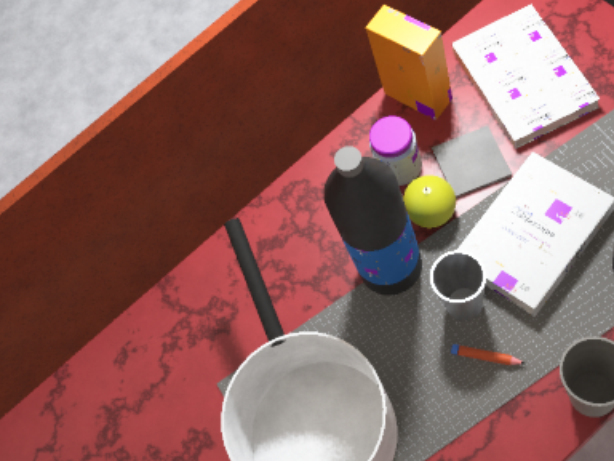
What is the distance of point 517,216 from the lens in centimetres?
124.1

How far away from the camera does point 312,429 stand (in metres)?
1.216

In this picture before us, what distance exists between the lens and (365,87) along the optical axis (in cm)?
161.5

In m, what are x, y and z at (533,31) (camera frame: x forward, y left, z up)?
(1.362, -0.332, 0.292)

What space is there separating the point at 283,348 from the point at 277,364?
4.1cm

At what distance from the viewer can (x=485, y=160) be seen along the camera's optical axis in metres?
1.313

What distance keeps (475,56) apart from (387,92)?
0.454 feet

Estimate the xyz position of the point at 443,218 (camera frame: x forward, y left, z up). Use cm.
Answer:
(125.6, -18.4, 1.6)

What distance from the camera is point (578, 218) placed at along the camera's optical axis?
1.221 metres

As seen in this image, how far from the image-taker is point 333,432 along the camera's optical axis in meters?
1.208

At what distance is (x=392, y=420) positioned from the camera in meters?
1.151

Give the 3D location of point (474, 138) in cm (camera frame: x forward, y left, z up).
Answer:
(133.1, -23.9, 13.1)

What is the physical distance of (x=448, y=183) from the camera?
1.267 m

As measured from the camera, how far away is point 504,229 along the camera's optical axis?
1238 millimetres
